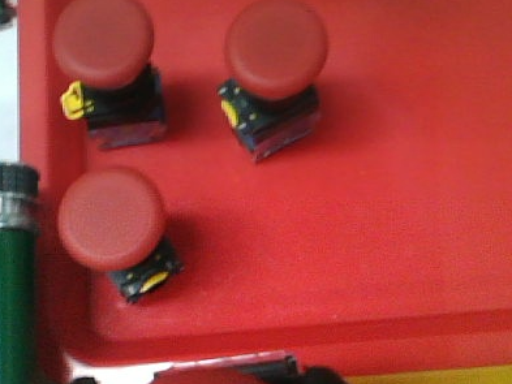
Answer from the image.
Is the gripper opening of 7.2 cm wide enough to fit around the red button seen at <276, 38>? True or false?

True.

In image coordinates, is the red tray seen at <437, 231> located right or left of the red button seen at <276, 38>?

Right.

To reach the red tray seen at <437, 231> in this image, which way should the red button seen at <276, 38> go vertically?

Down.

